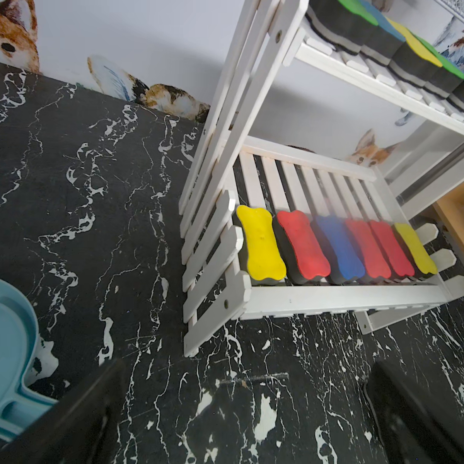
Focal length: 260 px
- does the gripper need to shift right to line up with the yellow eraser at pixel (266,266)
Return a boolean.
- true
- How much does the wrist need to advance for the fingertips to be even with the yellow eraser at pixel (266,266), in inches?
- about 4.7 inches
